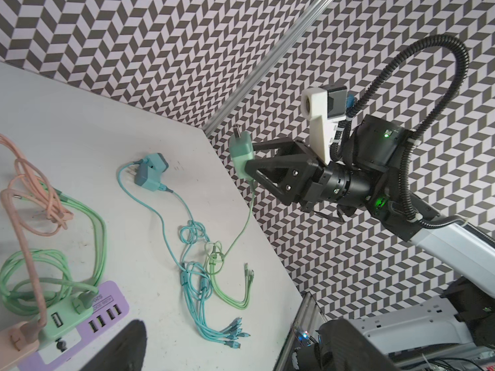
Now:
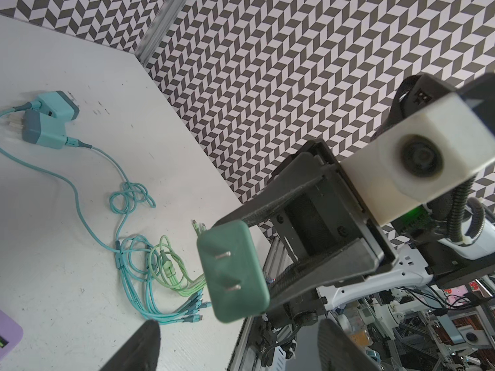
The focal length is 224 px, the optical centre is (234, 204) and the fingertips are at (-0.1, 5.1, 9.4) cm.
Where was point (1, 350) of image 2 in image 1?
[117, 316]
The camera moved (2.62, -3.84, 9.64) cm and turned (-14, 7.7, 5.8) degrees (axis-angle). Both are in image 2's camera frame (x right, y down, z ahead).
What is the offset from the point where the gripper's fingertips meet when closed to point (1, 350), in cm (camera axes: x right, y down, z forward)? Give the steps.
In image 1: (117, 316)
Lens distortion: small
With the camera's turn undone = (117, 316) rotated by (14, -7.7, -5.8) degrees = (99, 272)
Parallax in x = 99 − 1 = 98 px
Pixels from centre = 99 − 234 = -135 px
Depth = (focal length × move right − pixels from centre × move ahead) ÷ parallax = (224 × 2.62 − (-135) × 9.64) ÷ 98 = (586.88 − (-1301.4)) ÷ 98 = 1888.28 ÷ 98 = 19.3 cm
Right of the camera ≈ -20.4 cm
Down from the camera ≈ 11.8 cm
From the fingertips = (right, down, depth) − fingertips = (-20.4, 11.8, 19.3) − (-0.1, 5.1, 9.4) = (-20.3, 6.7, 9.9) cm
Would closing now pinch that exact spot? no
